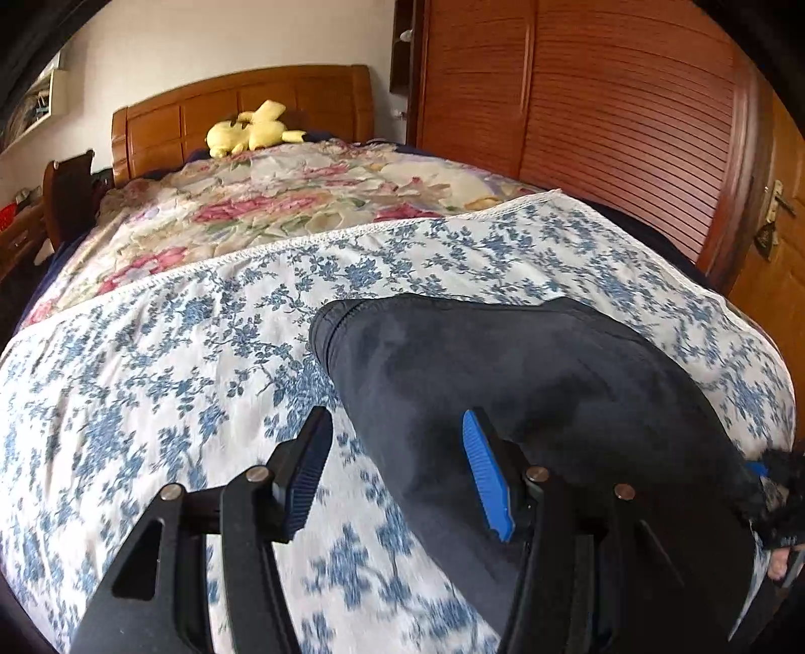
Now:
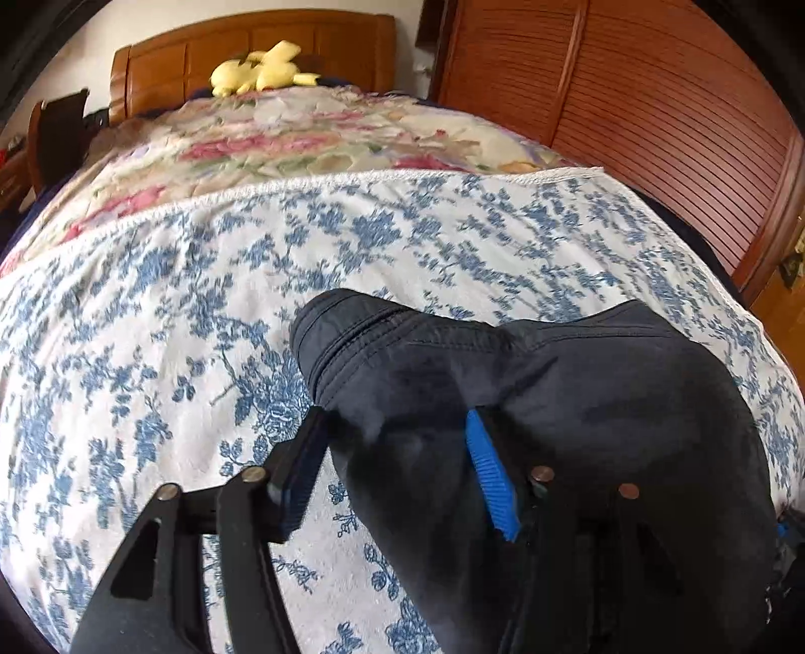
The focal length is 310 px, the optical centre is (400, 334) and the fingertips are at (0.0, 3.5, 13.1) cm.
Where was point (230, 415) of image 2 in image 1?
[270, 400]
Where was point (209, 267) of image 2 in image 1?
[241, 310]
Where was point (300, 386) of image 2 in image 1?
[316, 380]
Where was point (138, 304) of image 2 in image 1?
[188, 338]
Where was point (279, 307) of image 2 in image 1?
[298, 333]
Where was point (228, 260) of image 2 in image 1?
[254, 304]
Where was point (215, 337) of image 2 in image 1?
[254, 356]
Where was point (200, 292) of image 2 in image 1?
[238, 327]
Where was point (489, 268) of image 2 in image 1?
[448, 293]
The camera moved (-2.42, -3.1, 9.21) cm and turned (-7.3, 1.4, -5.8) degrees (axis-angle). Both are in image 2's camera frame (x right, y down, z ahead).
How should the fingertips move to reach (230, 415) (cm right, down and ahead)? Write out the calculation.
Match in image 1: (270, 400)
Lens distortion: large, but it has little effect on this depth
Corrected for the turn = (270, 400) rotated by (7.3, -1.4, 5.8) degrees = (259, 346)
Disparity in y = 346 - 415 = -69 px
Pixels from centre = 346 - 334 = 12 px
Depth = (focal length × move down - pixels from centre × move ahead) / disparity = (310 × (-3.1) - 12 × 9.21) / (-69) = (-961 - 110.52) / (-69) = -1071.52 / (-69) = 15.5 cm
Right of the camera ≈ -9.8 cm
Down from the camera ≈ 4.6 cm
From the fingertips = (right, down, depth) - fingertips = (-9.8, 4.6, 15.5) - (0.0, 3.5, 13.1) = (-9.8, 1.1, 2.4) cm
Between the fingers? no
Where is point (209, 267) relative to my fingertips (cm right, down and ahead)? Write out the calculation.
Match in image 1: (241, 310)
Lens distortion: too large to triangulate
Depth by eye ≈ 22.8 cm
Right of the camera ≈ -16.6 cm
Down from the camera ≈ -5.8 cm
From the fingertips = (right, down, depth) - fingertips = (-16.6, -5.8, 22.8) - (0.0, 3.5, 13.1) = (-16.6, -9.3, 9.7) cm
Between the fingers? no
